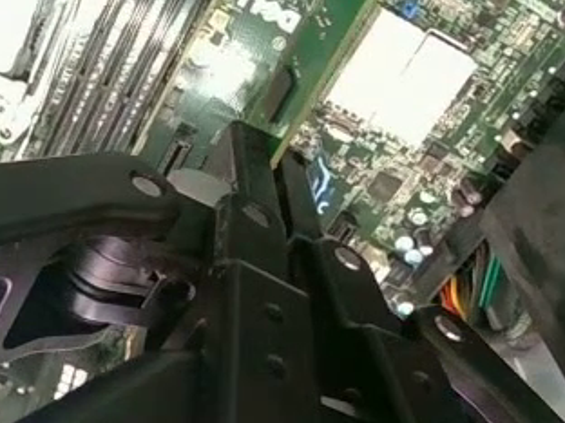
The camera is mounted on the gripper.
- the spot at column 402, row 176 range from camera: 12 inches
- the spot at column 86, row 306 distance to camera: 4 inches
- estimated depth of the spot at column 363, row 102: 11 inches
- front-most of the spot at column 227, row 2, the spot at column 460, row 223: the spot at column 227, row 2
